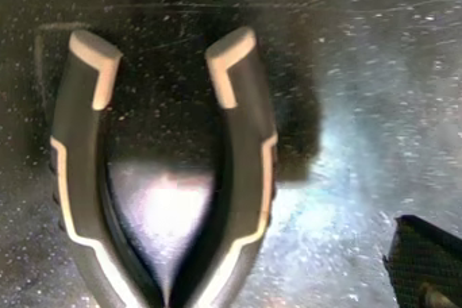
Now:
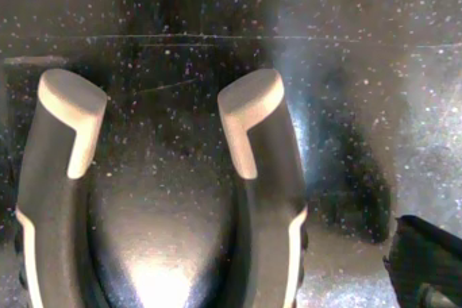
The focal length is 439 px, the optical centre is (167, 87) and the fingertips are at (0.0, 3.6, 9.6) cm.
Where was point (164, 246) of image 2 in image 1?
[166, 177]
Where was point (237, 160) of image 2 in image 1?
[219, 93]
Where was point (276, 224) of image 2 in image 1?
[252, 144]
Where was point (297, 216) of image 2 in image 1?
[269, 139]
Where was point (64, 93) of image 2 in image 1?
[90, 44]
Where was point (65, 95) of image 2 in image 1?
[91, 45]
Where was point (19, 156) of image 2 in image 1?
[51, 101]
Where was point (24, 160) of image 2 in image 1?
[58, 99]
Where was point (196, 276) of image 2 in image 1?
[192, 202]
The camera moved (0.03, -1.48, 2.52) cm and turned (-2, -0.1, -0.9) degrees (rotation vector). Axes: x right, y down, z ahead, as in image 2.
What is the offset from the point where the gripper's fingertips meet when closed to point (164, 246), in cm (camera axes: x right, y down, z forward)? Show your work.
Match in image 1: (166, 177)
Lens distortion: small
Corrected for the turn = (166, 177) rotated by (2, 0.1, 0.9) degrees = (165, 161)
Disparity in y = 161 - 246 = -85 px
Pixels from centre = 161 - 87 = 74 px
Depth = (focal length × move down - pixels from centre × move ahead) / disparity = (439 × (-1.48) - 74 × 2.52) / (-85) = (-649.72 - 186.48) / (-85) = -836.2 / (-85) = 9.8 cm
Right of the camera = (x - centre x) × depth / focal length = (164 - 167) × 9.8 / 439 = -0.1 cm
Down from the camera = (y - centre y) × depth / focal length = (246 - 87) × 9.8 / 439 = 3.5 cm
Offset = (right, down, depth) - fingertips = (-0.1, 3.5, 9.8) - (0.0, 3.6, 9.6) = (-0.1, -0.1, 0.2) cm
Would closing now pinch that exact spot? yes
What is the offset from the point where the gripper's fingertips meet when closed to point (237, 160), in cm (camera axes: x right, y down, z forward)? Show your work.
Match in image 1: (219, 93)
Lens distortion: small
Corrected for the turn = (219, 93) rotated by (2, 0.1, 0.9) degrees = (220, 78)
Disparity in y = 78 - 160 = -82 px
Pixels from centre = 78 - 87 = -9 px
Depth = (focal length × move down - pixels from centre × move ahead) / disparity = (439 × (-1.48) - (-9) × 2.52) / (-82) = (-649.72 - (-22.68)) / (-82) = -627.04 / (-82) = 7.6 cm
Right of the camera = (x - centre x) × depth / focal length = (237 - 167) × 7.6 / 439 = 1.2 cm
Down from the camera = (y - centre y) × depth / focal length = (160 - 87) × 7.6 / 439 = 1.3 cm
Offset = (right, down, depth) - fingertips = (1.2, 1.3, 7.6) - (0.0, 3.6, 9.6) = (1.2, -2.3, -2.0) cm
Would closing now pinch that exact spot? no
